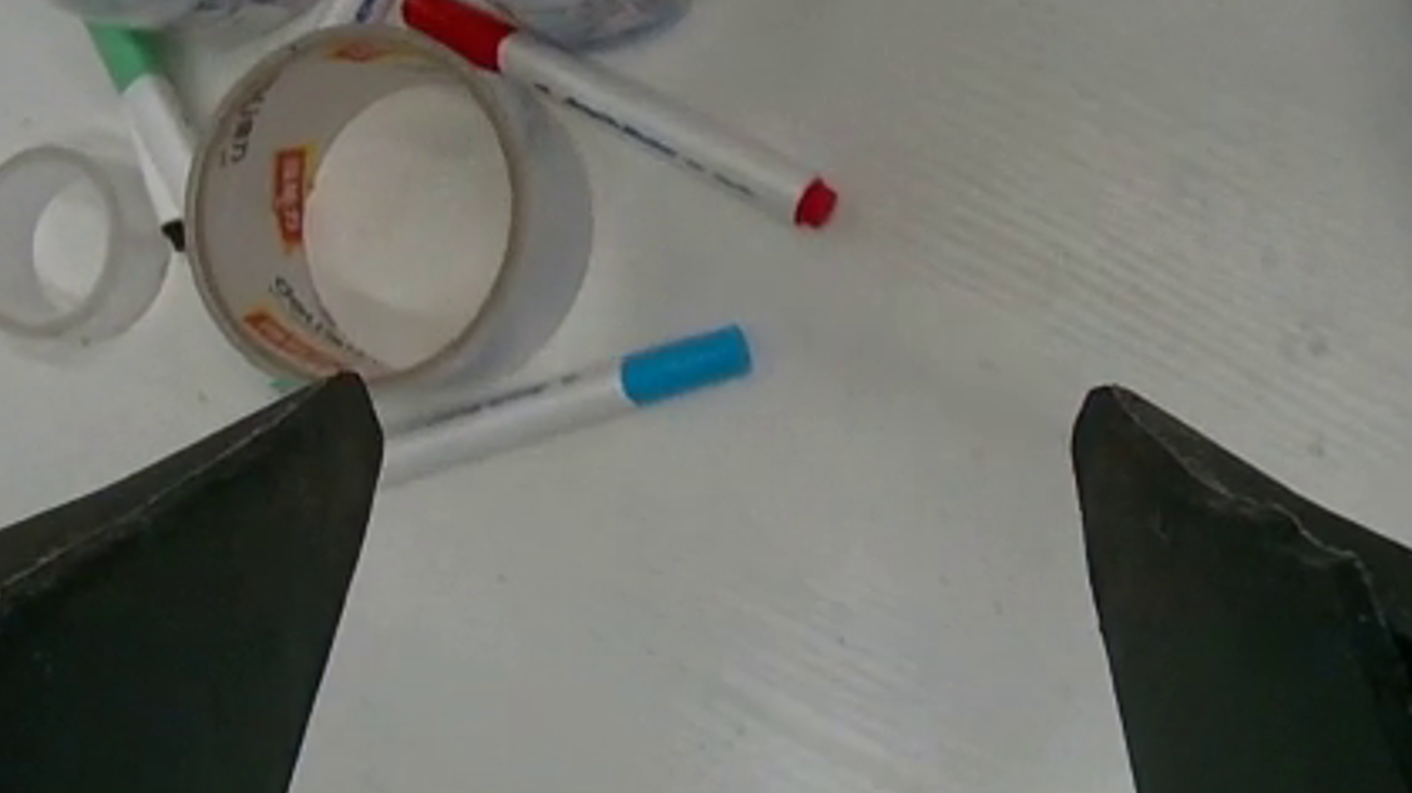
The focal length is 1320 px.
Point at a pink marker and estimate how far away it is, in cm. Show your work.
Pixel: (781, 183)
Edge pixels: (405, 0), (833, 211)
Size in pixels = √((833 − 405)² + (211 − 0)²) = 477 px
True size ≈ 12.4 cm
Distance = focal length × true size / size in pixels = 1320 × 12.4 / 477 = 34.3 cm
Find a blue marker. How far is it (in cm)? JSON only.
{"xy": [684, 367], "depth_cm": 31.8}
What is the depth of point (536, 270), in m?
0.335
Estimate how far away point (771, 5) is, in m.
0.327
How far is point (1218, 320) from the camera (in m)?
0.304
